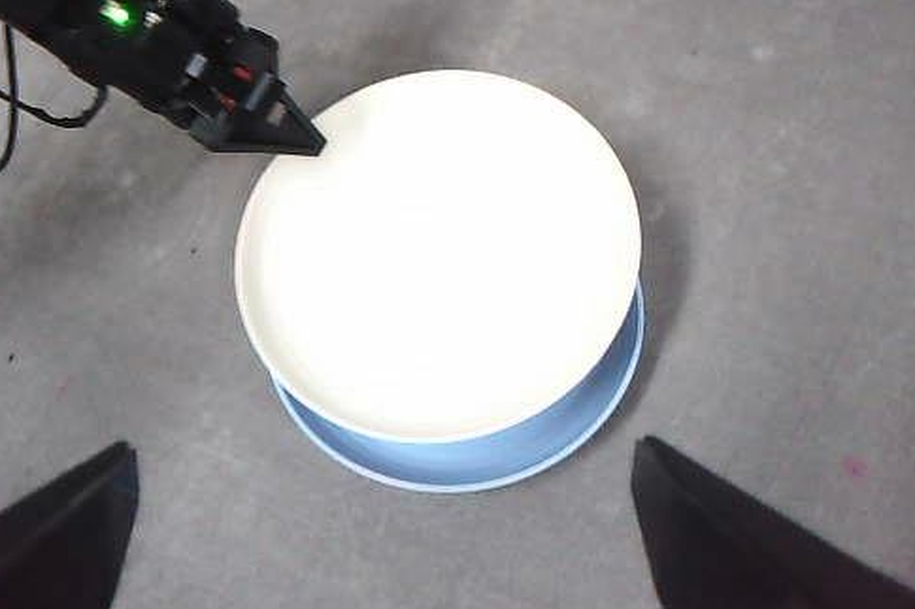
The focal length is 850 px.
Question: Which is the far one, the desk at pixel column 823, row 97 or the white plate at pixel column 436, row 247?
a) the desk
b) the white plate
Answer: a

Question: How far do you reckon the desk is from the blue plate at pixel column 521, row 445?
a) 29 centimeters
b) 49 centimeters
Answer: a

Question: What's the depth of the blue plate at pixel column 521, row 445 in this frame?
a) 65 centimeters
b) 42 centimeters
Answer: b

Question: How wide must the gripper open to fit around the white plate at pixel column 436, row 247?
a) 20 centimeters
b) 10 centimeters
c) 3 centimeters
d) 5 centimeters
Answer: a

